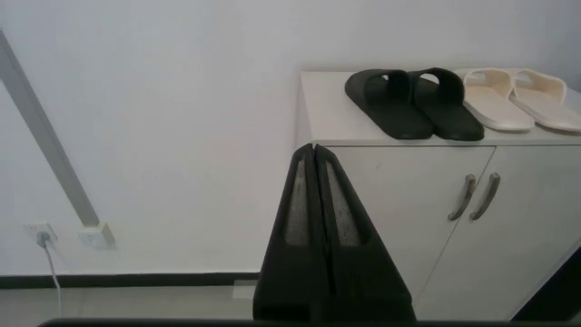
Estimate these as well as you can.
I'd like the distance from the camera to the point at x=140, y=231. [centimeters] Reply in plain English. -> Looking through the camera, the point at x=140, y=231 is about 72.4cm away.
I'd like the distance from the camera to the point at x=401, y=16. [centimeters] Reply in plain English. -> Looking through the camera, the point at x=401, y=16 is about 47.8cm away.
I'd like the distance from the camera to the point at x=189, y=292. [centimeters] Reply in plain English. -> Looking through the camera, the point at x=189, y=292 is about 83.8cm away.
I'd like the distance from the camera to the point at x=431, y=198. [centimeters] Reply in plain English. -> Looking through the camera, the point at x=431, y=198 is about 37.9cm away.
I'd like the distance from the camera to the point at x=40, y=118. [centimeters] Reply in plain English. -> Looking through the camera, the point at x=40, y=118 is about 54.0cm away.
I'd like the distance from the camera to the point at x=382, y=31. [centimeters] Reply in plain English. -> Looking through the camera, the point at x=382, y=31 is about 48.9cm away.
